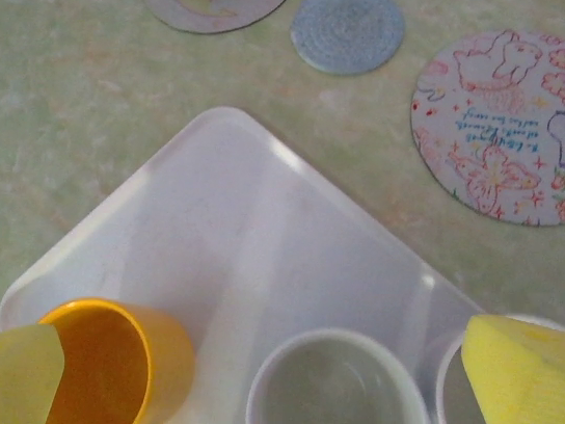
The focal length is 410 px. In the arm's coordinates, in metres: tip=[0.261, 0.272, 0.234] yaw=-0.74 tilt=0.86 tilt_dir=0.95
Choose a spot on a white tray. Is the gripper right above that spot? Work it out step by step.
White tray: pixel (226, 236)
Spot straight below the gripper: (294, 349)
Offset right in the image ≈ -0.057 m
Offset up in the image ≈ 0.089 m
Image right, in the arm's axes = (cos(yaw), sin(yaw)) = (cos(-0.74), sin(-0.74)) = (0.738, -0.674)
Image up, in the arm's axes = (-sin(yaw), cos(yaw)) = (0.674, 0.738)
Move = offset right × image right + offset up × image up = -0.057 × (0.738, -0.674) + 0.089 × (0.674, 0.738) = (0.018, 0.104) m
Goal = tip + move = (0.261, 0.272) + (0.018, 0.104) = (0.279, 0.376) m
Distance to move = √(0.018² + 0.104²) = 0.106 m
Lined up (within 0.02 m)? 0.106 ≥ 0.02, so no
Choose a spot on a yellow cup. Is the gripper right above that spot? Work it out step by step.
Yellow cup: pixel (128, 376)
Spot straight below the gripper: (294, 349)
Offset right in the image ≈ -0.129 m
Offset up in the image ≈ -0.015 m
Image right, in the arm's axes = (cos(yaw), sin(yaw)) = (cos(-0.74), sin(-0.74)) = (0.738, -0.674)
Image up, in the arm's axes = (-sin(yaw), cos(yaw)) = (0.674, 0.738)
Move = offset right × image right + offset up × image up = -0.129 × (0.738, -0.674) + (-0.015) × (0.674, 0.738) = (-0.105, 0.076) m
Goal = tip + move = (0.261, 0.272) + (-0.105, 0.076) = (0.156, 0.348) m
Distance to move = √((-0.105)² + 0.076²) = 0.130 m
Lined up (within 0.02 m)? 0.130 ≥ 0.02, so no
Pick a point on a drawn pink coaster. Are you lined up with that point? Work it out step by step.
Drawn pink coaster: pixel (496, 116)
Spot straight below the gripper: (294, 349)
Offset right in the image ≈ 0.173 m
Offset up in the image ≈ 0.178 m
Image right, in the arm's axes = (cos(yaw), sin(yaw)) = (cos(-0.74), sin(-0.74)) = (0.738, -0.674)
Image up, in the arm's axes = (-sin(yaw), cos(yaw)) = (0.674, 0.738)
Move = offset right × image right + offset up × image up = 0.173 × (0.738, -0.674) + 0.178 × (0.674, 0.738) = (0.248, 0.015) m
Goal = tip + move = (0.261, 0.272) + (0.248, 0.015) = (0.509, 0.287) m
Distance to move = √(0.248² + 0.015²) = 0.248 m
Lined up (within 0.02 m)? 0.248 ≥ 0.02, so no
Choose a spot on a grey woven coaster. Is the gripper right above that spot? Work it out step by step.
Grey woven coaster: pixel (347, 28)
Spot straight below the gripper: (294, 349)
Offset right in the image ≈ 0.060 m
Offset up in the image ≈ 0.283 m
Image right, in the arm's axes = (cos(yaw), sin(yaw)) = (cos(-0.74), sin(-0.74)) = (0.738, -0.674)
Image up, in the arm's axes = (-sin(yaw), cos(yaw)) = (0.674, 0.738)
Move = offset right × image right + offset up × image up = 0.060 × (0.738, -0.674) + 0.283 × (0.674, 0.738) = (0.235, 0.168) m
Goal = tip + move = (0.261, 0.272) + (0.235, 0.168) = (0.496, 0.440) m
Distance to move = √(0.235² + 0.168²) = 0.289 m
Lined up (within 0.02 m)? 0.289 ≥ 0.02, so no
